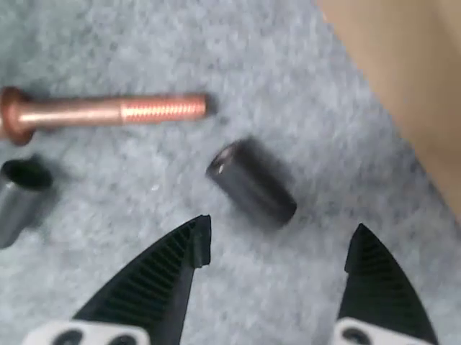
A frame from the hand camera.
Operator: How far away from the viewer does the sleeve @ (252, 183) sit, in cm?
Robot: 12.0 cm
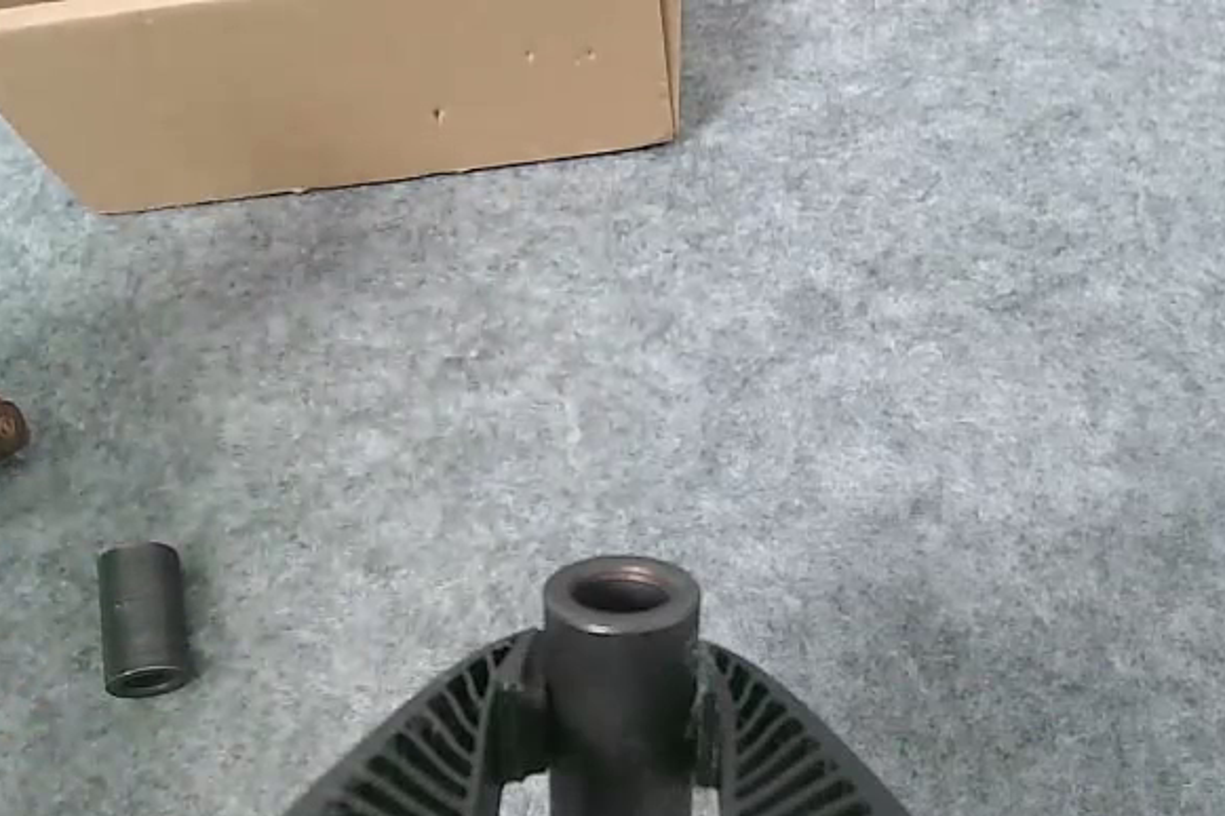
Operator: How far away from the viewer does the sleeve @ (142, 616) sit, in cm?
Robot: 22.6 cm
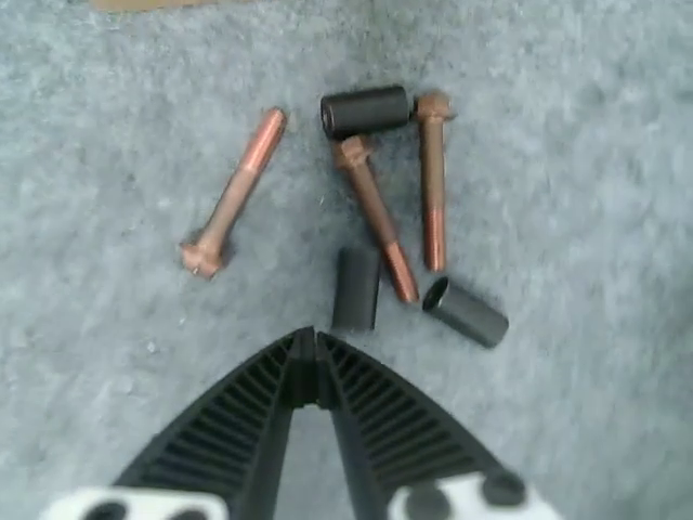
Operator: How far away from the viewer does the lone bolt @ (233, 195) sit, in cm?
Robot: 17.0 cm
